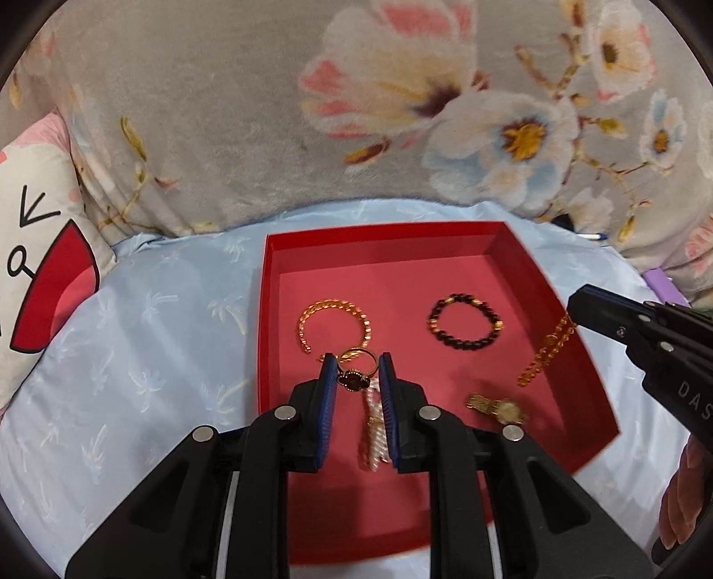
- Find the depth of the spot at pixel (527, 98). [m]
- 0.207 m.
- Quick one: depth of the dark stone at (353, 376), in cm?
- 12.9 cm.
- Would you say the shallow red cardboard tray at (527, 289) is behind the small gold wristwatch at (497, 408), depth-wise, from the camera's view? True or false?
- True.
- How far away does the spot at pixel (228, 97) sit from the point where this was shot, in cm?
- 20.9 cm.
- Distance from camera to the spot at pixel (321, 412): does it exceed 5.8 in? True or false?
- False.
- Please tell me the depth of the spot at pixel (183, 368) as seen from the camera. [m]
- 0.195 m.
